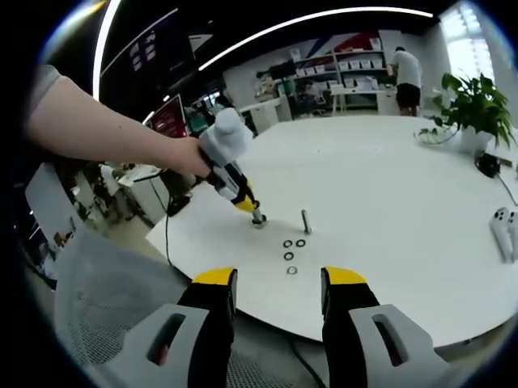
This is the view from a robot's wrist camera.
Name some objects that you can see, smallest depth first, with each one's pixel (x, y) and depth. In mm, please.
metal bolt: [307, 229], 330 mm
white desk: [386, 103], 1944 mm
white desk: [265, 115], 3245 mm

